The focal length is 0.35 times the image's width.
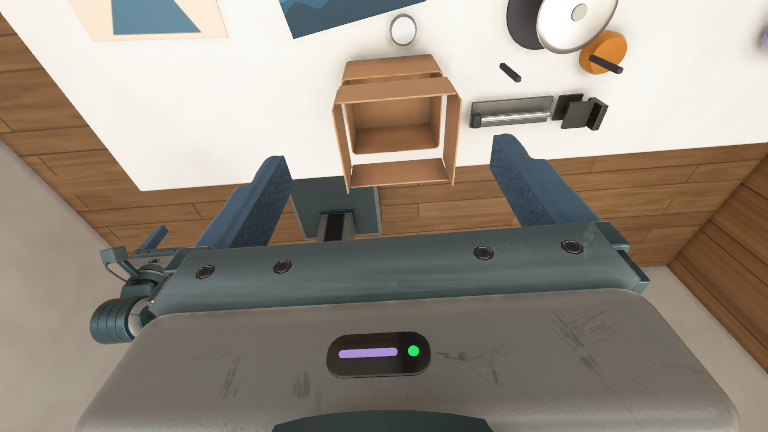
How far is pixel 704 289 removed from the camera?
205.0 cm

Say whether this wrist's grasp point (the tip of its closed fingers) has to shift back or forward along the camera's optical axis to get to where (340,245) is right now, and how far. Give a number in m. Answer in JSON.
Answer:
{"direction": "back", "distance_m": 0.082}

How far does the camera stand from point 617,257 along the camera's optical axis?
66 mm

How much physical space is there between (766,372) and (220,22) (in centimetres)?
311.6

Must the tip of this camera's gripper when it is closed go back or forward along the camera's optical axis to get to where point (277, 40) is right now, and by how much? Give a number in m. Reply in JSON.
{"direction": "forward", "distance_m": 0.408}

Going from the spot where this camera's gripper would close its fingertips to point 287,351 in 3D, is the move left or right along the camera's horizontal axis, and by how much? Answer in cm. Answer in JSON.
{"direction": "left", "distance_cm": 2.1}

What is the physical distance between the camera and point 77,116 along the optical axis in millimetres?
1404

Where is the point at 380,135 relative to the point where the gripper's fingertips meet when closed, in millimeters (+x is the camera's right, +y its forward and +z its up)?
(-10, 498, 152)

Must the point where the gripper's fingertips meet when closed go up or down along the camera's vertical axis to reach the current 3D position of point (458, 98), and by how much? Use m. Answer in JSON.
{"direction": "up", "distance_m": 0.136}

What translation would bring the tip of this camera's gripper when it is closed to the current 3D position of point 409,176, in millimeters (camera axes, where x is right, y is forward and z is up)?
(44, 372, 42)

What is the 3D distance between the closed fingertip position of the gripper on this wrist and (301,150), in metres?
0.619

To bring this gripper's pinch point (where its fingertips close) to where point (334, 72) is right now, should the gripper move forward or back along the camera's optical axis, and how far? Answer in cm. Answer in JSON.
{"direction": "forward", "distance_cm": 45.0}

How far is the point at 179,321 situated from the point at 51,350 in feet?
8.137

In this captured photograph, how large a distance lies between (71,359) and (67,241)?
27.21 inches

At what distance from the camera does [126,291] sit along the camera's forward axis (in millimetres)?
492

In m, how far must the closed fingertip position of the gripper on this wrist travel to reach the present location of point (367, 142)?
0.497

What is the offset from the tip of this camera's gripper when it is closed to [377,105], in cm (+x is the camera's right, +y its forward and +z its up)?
(-1.7, 49.6, 21.8)

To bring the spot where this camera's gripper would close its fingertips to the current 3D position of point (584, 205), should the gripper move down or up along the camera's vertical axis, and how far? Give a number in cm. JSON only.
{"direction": "down", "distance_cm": 2.6}

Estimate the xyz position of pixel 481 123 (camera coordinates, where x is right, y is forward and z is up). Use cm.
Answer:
(22.8, 68.3, 21.6)

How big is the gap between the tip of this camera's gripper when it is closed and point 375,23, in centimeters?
51.8
